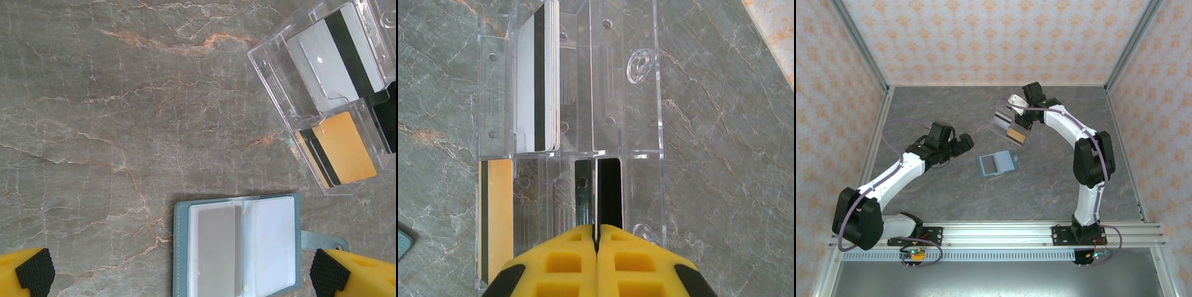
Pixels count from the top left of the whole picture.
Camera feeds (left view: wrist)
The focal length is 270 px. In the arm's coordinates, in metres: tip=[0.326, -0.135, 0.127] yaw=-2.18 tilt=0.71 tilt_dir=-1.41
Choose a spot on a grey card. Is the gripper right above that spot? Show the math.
Grey card: at (215, 254)
Where the gripper would land: (100, 214)
Gap right in the image: about 0.095 m
Gap up in the image: about -0.043 m
Image right, in the arm's axes = (cos(yaw), sin(yaw)) = (cos(-2.18), sin(-2.18)) = (-0.572, -0.820)
Image up, in the arm's axes = (-sin(yaw), cos(yaw)) = (0.820, -0.572)
Move = gap right * image right + gap up * image up = 0.095 * (-0.572, -0.820) + (-0.043) * (0.820, -0.572) = (-0.090, -0.053) m
Target = tip + move = (0.326, -0.135) + (-0.090, -0.053) = (0.236, -0.188) m
Distance to move = sqrt((-0.090)^2 + (-0.053)^2) = 0.104 m
Lined up (within 0.02 m)? 0.104 >= 0.02, so no
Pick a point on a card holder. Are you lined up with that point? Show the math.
Card holder: at (236, 257)
Where the gripper would land: (100, 214)
Gap right in the image: about 0.120 m
Gap up in the image: about -0.051 m
Image right, in the arm's axes = (cos(yaw), sin(yaw)) = (cos(-2.18), sin(-2.18)) = (-0.572, -0.820)
Image up, in the arm's axes = (-sin(yaw), cos(yaw)) = (0.820, -0.572)
Move = gap right * image right + gap up * image up = 0.120 * (-0.572, -0.820) + (-0.051) * (0.820, -0.572) = (-0.110, -0.069) m
Target = tip + move = (0.326, -0.135) + (-0.110, -0.069) = (0.216, -0.204) m
Distance to move = sqrt((-0.110)^2 + (-0.069)^2) = 0.130 m
Lined up (within 0.02 m)? 0.130 >= 0.02, so no
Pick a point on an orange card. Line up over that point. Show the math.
Orange card: at (344, 149)
Where the gripper would land: (100, 214)
Gap right in the image: about 0.249 m
Gap up in the image: about 0.050 m
Image right, in the arm's axes = (cos(yaw), sin(yaw)) = (cos(-2.18), sin(-2.18)) = (-0.572, -0.820)
Image up, in the arm's axes = (-sin(yaw), cos(yaw)) = (0.820, -0.572)
Move = gap right * image right + gap up * image up = 0.249 * (-0.572, -0.820) + 0.050 * (0.820, -0.572) = (-0.101, -0.233) m
Target = tip + move = (0.326, -0.135) + (-0.101, -0.233) = (0.225, -0.368) m
Distance to move = sqrt((-0.101)^2 + (-0.233)^2) = 0.254 m
Lined up before moving (within 0.02 m)? 0.254 >= 0.02, so no
